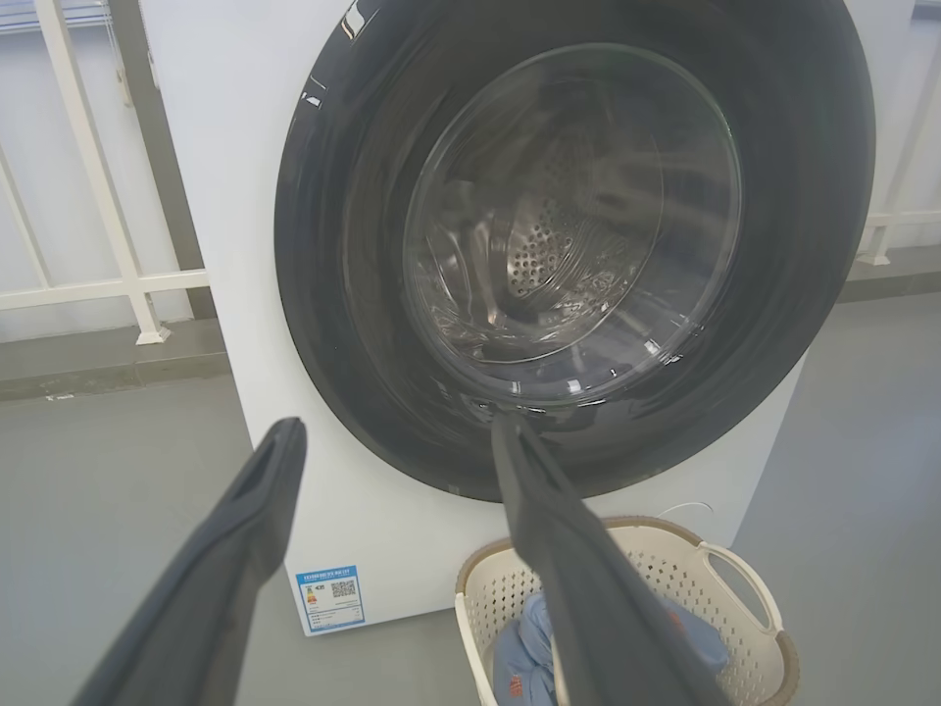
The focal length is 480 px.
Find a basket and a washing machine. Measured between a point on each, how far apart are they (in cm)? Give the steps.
Basket: at (668, 552), depth ≈ 54.5 cm
Washing machine: at (527, 192), depth ≈ 41.8 cm
Difference across the image ≈ 42.1 cm
Depth difference = 54.5 - 41.8 = 12.7 cm
Total distance = √(difference across the image² + depth difference²) = √(42.1² + 12.7²) = 44.0 cm
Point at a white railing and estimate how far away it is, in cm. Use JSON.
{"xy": [131, 285], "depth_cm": 96.5}
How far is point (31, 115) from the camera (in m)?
0.809
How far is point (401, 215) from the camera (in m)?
0.367
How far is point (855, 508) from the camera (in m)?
0.708
